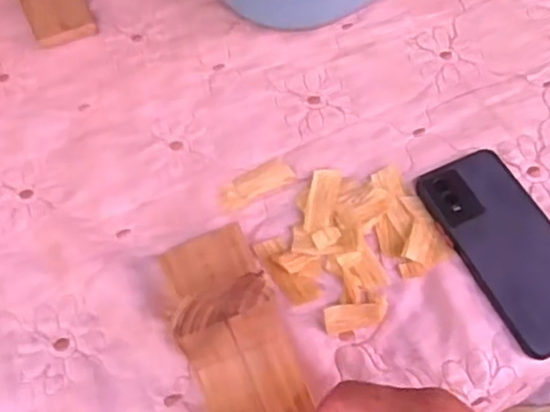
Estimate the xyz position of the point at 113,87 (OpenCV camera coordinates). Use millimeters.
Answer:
(-155, -116, 620)

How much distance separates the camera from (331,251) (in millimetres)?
519

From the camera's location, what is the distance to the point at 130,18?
0.661 meters

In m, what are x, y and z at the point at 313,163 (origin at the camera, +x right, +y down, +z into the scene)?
(0.033, -0.038, 0.567)

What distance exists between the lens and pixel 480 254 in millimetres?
511

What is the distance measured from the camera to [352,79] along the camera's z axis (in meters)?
0.612

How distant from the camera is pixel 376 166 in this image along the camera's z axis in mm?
561

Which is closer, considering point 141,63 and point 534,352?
point 534,352

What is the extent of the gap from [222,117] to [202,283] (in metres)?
0.170

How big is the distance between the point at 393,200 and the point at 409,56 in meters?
0.165

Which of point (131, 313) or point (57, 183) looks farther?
point (57, 183)

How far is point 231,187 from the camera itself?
1.819 ft

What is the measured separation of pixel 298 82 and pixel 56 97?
9.12 inches

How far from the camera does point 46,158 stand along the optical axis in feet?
1.924

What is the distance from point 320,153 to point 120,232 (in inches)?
7.20

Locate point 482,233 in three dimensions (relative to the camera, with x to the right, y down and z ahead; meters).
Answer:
(0.163, 0.020, 0.519)

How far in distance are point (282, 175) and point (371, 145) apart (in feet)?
0.276

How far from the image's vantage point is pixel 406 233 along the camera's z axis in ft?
1.737

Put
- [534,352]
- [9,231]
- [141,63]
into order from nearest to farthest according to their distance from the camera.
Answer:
[534,352], [9,231], [141,63]

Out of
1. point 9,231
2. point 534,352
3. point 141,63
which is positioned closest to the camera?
point 534,352

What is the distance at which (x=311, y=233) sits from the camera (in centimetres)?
52.2

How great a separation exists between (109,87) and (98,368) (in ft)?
0.871

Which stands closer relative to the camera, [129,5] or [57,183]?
[57,183]
